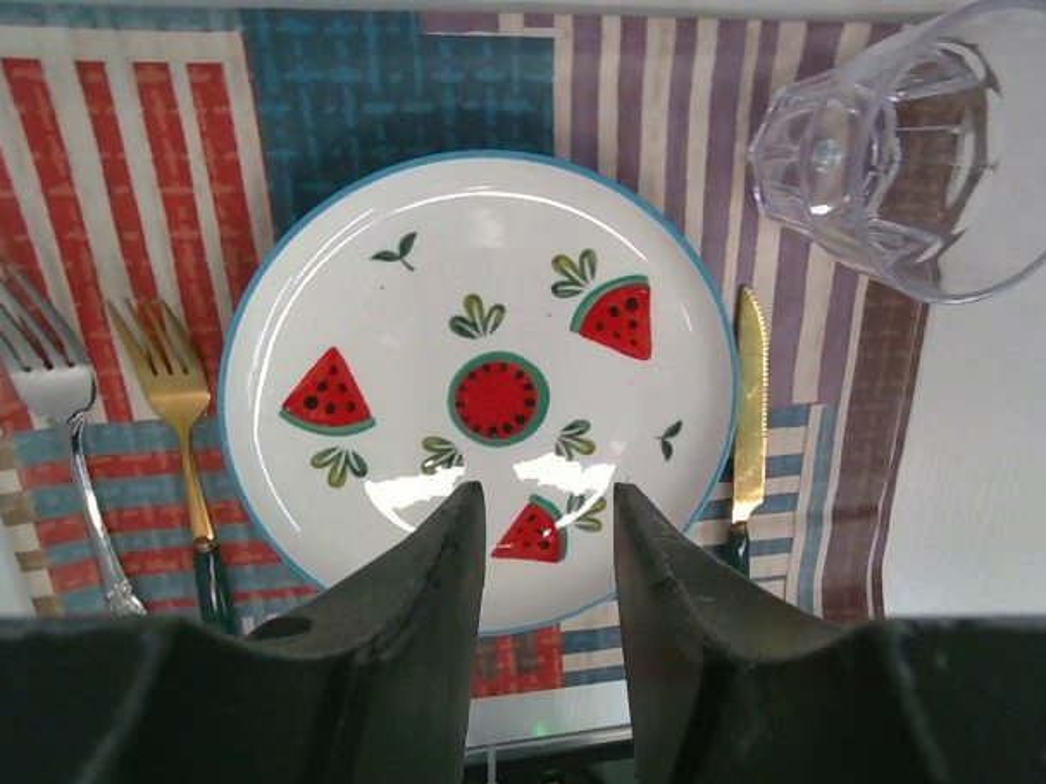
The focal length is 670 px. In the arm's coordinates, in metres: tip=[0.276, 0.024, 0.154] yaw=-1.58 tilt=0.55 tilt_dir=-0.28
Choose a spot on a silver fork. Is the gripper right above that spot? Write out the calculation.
Silver fork: at (56, 379)
Where the gripper would land: (497, 350)
Error right in the image ~ -0.166 m
Error up in the image ~ -0.003 m
Image right, in the arm's axes = (cos(yaw), sin(yaw)) = (cos(-1.58), sin(-1.58)) = (-0.009, -1.000)
Image up, in the arm's axes = (-sin(yaw), cos(yaw)) = (1.000, -0.009)
Move = error right * image right + error up * image up = -0.166 * (-0.009, -1.000) + (-0.003) * (1.000, -0.009) = (-0.002, 0.166) m
New position = tip + move = (0.276, 0.024) + (-0.002, 0.166) = (0.274, 0.190) m
Distance to move = sqrt((-0.002)**2 + 0.166**2) = 0.166 m
Lined up (within 0.02 m)? 0.166 >= 0.02, so no
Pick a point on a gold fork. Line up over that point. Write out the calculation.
Gold fork: at (162, 354)
Where the gripper would land: (497, 350)
Error right in the image ~ -0.128 m
Error up in the image ~ 0.004 m
Image right, in the arm's axes = (cos(yaw), sin(yaw)) = (cos(-1.58), sin(-1.58)) = (-0.009, -1.000)
Image up, in the arm's axes = (-sin(yaw), cos(yaw)) = (1.000, -0.009)
Move = error right * image right + error up * image up = -0.128 * (-0.009, -1.000) + 0.004 * (1.000, -0.009) = (0.005, 0.128) m
New position = tip + move = (0.276, 0.024) + (0.005, 0.128) = (0.281, 0.152) m
Distance to move = sqrt(0.005**2 + 0.128**2) = 0.128 m
Lined up already (within 0.02 m)? 0.128 >= 0.02, so no
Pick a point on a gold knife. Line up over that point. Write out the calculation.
Gold knife: at (748, 452)
Where the gripper would land: (497, 350)
Error right in the image ~ 0.116 m
Error up in the image ~ -0.056 m
Image right, in the arm's axes = (cos(yaw), sin(yaw)) = (cos(-1.58), sin(-1.58)) = (-0.009, -1.000)
Image up, in the arm's axes = (-sin(yaw), cos(yaw)) = (1.000, -0.009)
Move = error right * image right + error up * image up = 0.116 * (-0.009, -1.000) + (-0.056) * (1.000, -0.009) = (-0.057, -0.115) m
New position = tip + move = (0.276, 0.024) + (-0.057, -0.115) = (0.219, -0.091) m
Distance to move = sqrt((-0.057)**2 + (-0.115)**2) = 0.128 m
Lined up already (within 0.02 m)? 0.128 >= 0.02, so no
